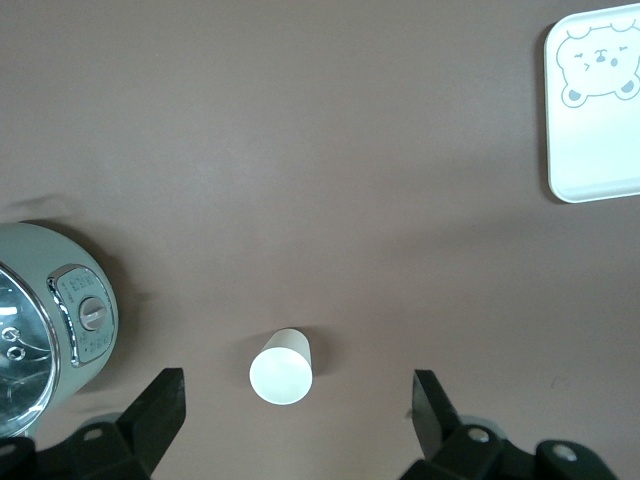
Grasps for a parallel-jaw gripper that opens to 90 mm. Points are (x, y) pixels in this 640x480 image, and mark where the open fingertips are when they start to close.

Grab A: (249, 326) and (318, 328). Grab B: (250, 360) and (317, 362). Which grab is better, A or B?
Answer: B

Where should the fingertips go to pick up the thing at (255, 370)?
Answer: [[250, 354], [318, 373]]

